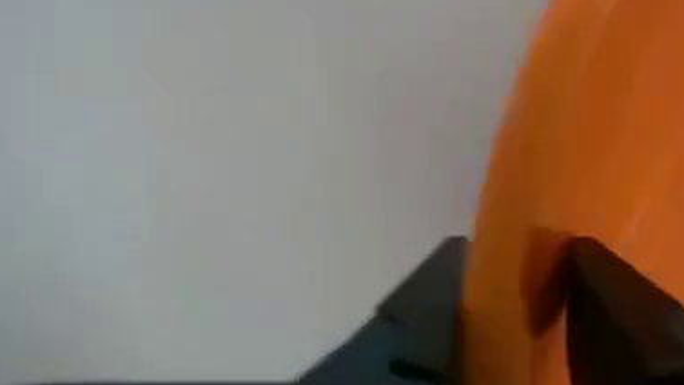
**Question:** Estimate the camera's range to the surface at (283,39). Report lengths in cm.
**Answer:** 17.9 cm.

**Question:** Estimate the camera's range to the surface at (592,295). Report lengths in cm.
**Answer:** 7.6 cm.

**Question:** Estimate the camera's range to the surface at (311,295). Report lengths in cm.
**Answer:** 18.9 cm.

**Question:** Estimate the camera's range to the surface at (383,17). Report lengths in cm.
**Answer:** 16.9 cm.

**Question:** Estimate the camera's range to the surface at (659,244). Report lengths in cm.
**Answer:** 11.9 cm.

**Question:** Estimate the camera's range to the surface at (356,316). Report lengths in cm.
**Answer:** 18.5 cm.

